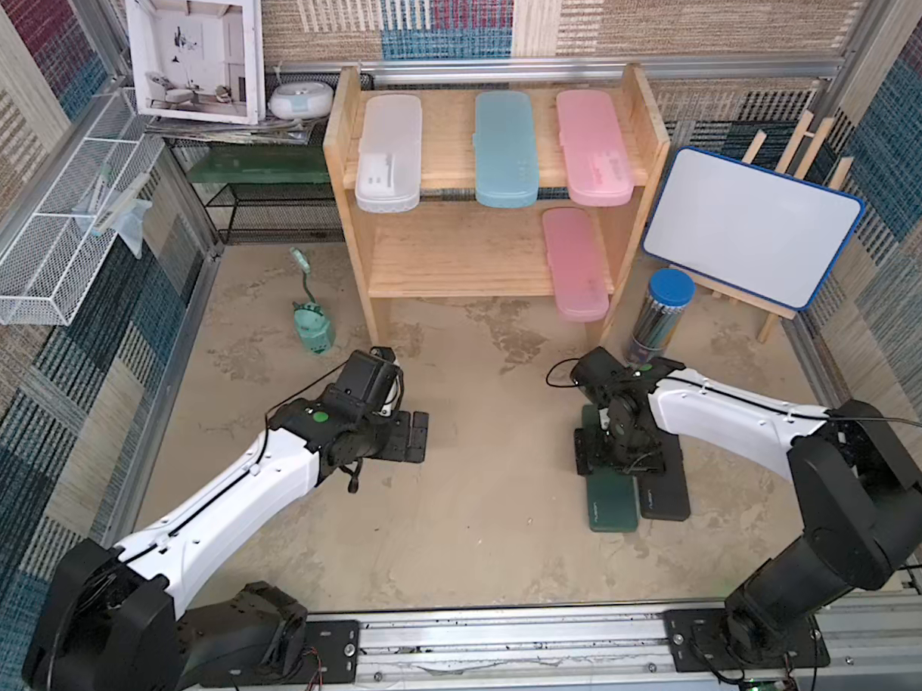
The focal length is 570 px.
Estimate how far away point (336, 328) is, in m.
1.08
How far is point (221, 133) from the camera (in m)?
0.82
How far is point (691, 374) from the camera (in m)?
0.64
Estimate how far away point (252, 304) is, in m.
1.13
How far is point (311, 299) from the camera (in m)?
1.01
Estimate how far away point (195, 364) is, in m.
1.04
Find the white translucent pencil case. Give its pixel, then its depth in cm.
(390, 152), 70.2 cm
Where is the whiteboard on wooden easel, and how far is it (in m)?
(703, 209), 0.952 m
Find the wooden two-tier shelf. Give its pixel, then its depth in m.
(475, 194), 0.665 m
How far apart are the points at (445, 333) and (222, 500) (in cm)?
62.0
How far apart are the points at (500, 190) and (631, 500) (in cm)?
52.5
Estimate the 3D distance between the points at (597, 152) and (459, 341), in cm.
48.9
